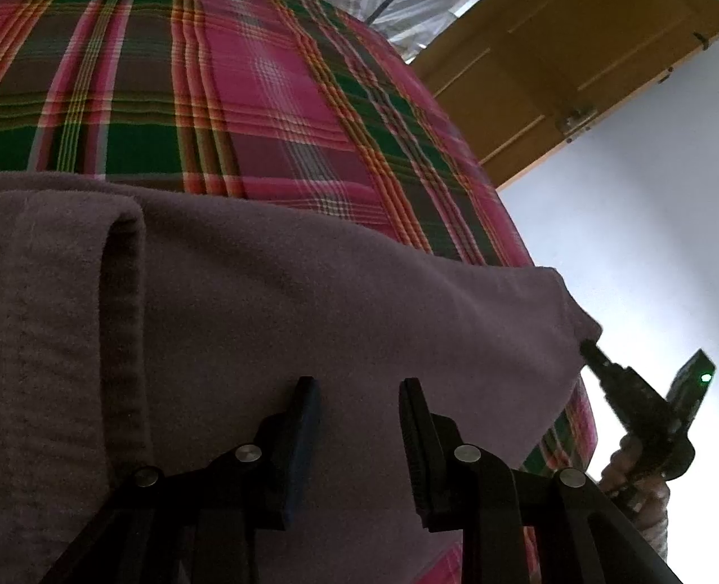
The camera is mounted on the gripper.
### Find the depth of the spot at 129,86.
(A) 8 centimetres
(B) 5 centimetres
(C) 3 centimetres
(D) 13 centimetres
D

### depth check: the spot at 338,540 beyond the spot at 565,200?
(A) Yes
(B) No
B

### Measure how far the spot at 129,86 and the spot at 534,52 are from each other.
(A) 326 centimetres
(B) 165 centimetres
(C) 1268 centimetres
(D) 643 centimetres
B

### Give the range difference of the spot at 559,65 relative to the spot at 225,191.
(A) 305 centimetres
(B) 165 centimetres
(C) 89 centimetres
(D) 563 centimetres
C

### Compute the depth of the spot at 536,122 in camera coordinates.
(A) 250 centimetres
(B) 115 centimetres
B

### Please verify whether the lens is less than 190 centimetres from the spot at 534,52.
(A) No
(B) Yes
B

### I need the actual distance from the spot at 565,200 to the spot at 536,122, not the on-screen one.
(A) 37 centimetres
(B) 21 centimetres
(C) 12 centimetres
A

